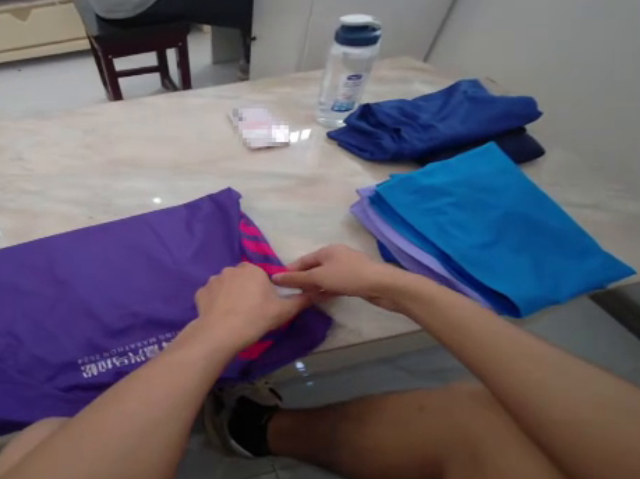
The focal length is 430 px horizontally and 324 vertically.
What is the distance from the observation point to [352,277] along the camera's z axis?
17.57 inches

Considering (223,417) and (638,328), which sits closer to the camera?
(223,417)

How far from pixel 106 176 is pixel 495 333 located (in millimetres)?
574

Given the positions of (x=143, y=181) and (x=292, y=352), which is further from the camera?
(x=143, y=181)

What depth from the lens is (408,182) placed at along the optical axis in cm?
60.9

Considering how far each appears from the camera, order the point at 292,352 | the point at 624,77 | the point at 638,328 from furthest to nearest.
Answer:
the point at 638,328, the point at 624,77, the point at 292,352

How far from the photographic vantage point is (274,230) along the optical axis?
61.8 cm

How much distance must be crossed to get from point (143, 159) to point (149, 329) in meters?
0.386

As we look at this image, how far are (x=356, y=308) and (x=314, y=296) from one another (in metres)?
0.054

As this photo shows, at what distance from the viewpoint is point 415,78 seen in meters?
1.034

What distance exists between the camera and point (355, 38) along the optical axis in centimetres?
64.1

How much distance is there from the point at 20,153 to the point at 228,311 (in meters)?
0.585

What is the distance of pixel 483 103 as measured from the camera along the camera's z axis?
2.507ft

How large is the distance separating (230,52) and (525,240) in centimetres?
153.3

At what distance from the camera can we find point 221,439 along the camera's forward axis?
2.328 ft

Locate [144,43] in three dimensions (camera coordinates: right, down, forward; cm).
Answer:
(-47.5, -73.7, 108.9)

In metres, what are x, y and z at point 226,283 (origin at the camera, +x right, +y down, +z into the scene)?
(-0.094, 0.061, 0.442)

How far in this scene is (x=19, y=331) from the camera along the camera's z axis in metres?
0.448

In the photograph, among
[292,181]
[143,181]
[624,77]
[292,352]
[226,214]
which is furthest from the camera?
[624,77]

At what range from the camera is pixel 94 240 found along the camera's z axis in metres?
0.555

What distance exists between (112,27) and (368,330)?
1200 millimetres

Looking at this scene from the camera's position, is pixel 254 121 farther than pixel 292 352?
Yes

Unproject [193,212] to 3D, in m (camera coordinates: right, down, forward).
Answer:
(-0.176, -0.049, 0.598)
